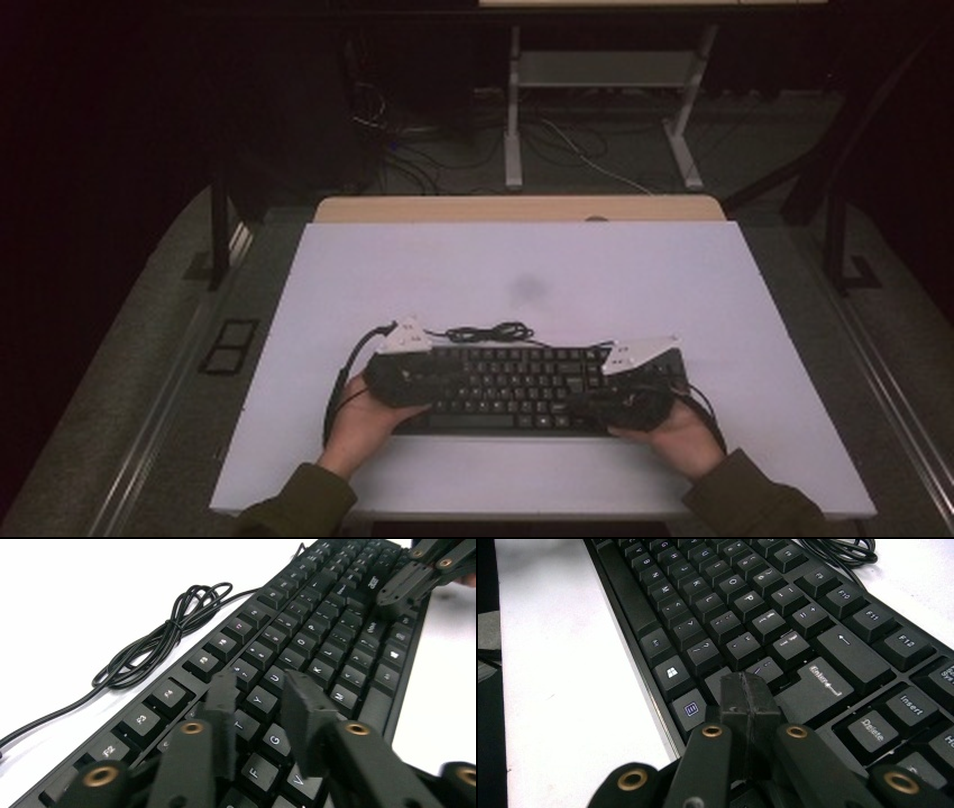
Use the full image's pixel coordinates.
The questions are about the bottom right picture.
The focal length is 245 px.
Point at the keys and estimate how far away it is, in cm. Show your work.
Pixel: (742, 606)
Edge pixels: (737, 613), (762, 598)
Size in the image = √((762 − 737)² + (613 − 598)²) = 29 px
Physical size ≈ 1.7 cm
Distance = focal length × physical size / size in the image = 245 × 1.7 / 29 = 14.4 cm
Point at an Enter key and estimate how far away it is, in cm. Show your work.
Pixel: (820, 685)
Edge pixels: (798, 681), (832, 714)
Size in the image = √((832 − 798)² + (714 − 681)²) = 47 px
Physical size ≈ 2.0 cm
Distance = focal length × physical size / size in the image = 245 × 2.0 / 47 = 10.4 cm
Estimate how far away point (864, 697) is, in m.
0.105
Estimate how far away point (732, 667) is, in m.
0.128
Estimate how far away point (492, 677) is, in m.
0.267
